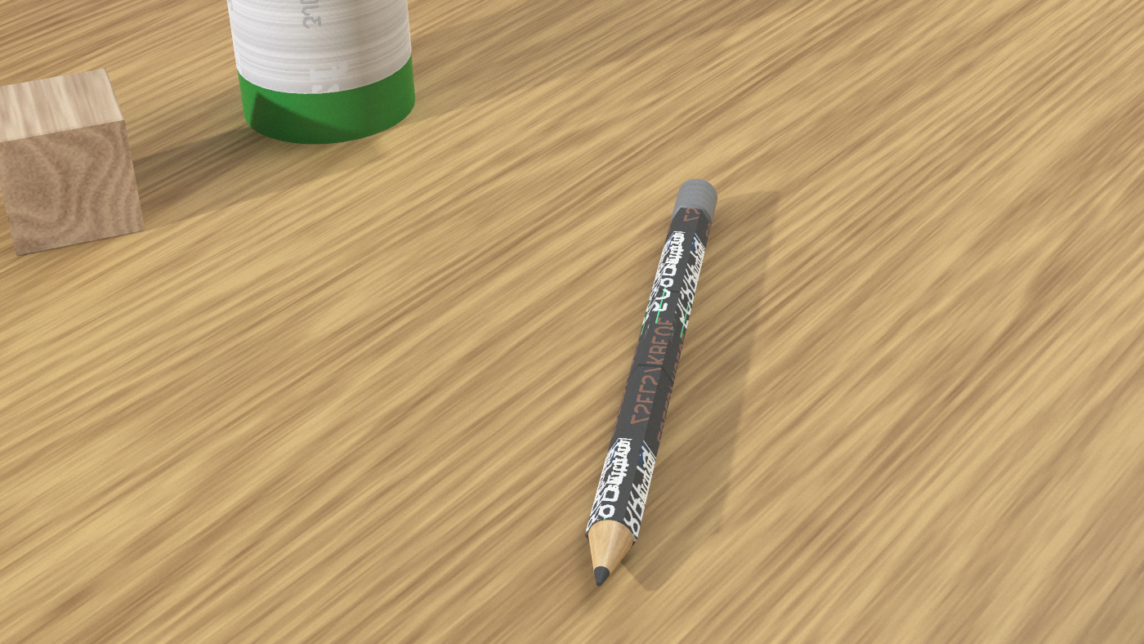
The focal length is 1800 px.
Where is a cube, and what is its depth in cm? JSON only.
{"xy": [66, 163], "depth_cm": 43.2}
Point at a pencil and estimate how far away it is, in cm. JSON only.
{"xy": [650, 382], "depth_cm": 37.0}
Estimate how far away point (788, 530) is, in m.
0.343
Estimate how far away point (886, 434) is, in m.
0.368
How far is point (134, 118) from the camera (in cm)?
50.2
